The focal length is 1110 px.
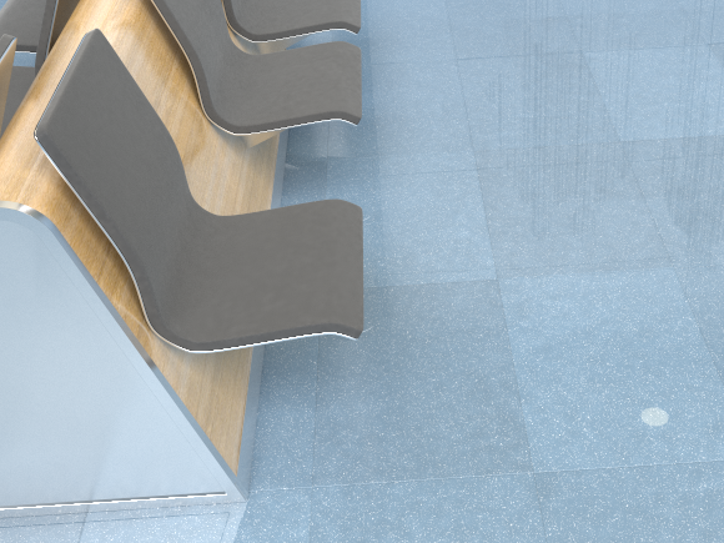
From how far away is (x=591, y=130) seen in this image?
374 centimetres

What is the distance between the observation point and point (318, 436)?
8.60 ft

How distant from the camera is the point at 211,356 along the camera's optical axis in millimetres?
2568

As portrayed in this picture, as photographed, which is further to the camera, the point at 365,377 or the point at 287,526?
the point at 365,377

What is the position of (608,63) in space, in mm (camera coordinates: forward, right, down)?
(4165, 943, -797)

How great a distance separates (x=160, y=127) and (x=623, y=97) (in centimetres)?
198

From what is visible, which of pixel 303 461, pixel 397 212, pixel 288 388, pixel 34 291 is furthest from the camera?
pixel 397 212

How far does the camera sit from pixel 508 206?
338 cm

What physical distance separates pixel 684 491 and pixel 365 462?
705 millimetres

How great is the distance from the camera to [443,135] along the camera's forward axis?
378cm

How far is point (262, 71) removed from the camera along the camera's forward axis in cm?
340

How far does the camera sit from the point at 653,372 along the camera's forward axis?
271cm

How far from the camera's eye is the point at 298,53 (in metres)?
3.47

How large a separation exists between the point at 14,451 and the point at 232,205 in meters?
0.96

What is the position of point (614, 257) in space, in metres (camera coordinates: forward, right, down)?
(3.12, 0.72, -0.04)

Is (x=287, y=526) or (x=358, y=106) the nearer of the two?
(x=287, y=526)

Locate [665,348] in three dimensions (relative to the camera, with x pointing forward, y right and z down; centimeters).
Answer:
(278, 77, 19)

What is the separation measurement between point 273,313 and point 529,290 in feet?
3.04

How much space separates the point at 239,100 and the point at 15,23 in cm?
107

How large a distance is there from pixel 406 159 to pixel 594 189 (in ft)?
2.10

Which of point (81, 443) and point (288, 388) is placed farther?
point (288, 388)

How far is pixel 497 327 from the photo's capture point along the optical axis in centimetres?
290

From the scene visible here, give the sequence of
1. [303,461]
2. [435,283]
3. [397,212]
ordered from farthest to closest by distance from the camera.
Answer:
[397,212] > [435,283] > [303,461]
